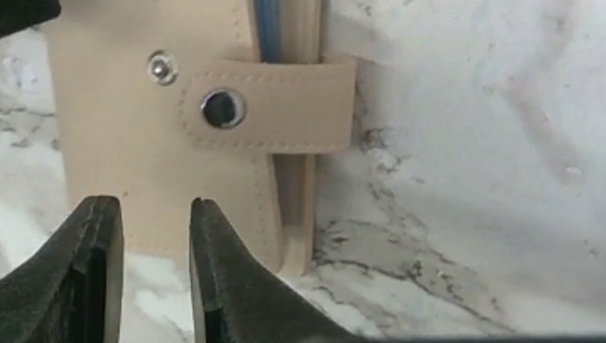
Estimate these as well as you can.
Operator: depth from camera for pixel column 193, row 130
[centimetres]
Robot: 16.8 centimetres.
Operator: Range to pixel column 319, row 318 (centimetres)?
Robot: 9.0 centimetres.
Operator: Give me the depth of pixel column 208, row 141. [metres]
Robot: 0.170 metres.
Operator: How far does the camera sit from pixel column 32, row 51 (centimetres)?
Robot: 22.0 centimetres.
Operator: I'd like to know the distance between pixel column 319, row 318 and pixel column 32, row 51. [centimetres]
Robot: 16.6 centimetres.
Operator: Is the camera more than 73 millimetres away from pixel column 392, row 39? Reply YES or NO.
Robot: YES.
